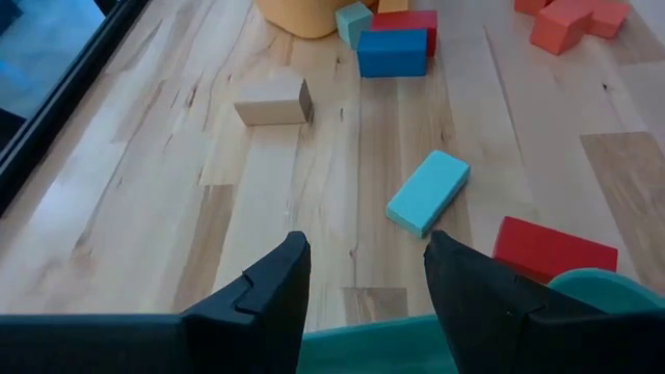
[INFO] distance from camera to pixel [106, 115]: 36 centimetres.
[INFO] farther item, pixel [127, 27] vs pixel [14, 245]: Pixel [127, 27].
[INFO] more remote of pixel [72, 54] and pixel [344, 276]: Pixel [72, 54].
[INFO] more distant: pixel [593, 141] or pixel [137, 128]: Pixel [137, 128].
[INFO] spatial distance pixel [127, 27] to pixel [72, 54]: 238 centimetres.
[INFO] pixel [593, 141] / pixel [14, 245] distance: 47 centimetres.
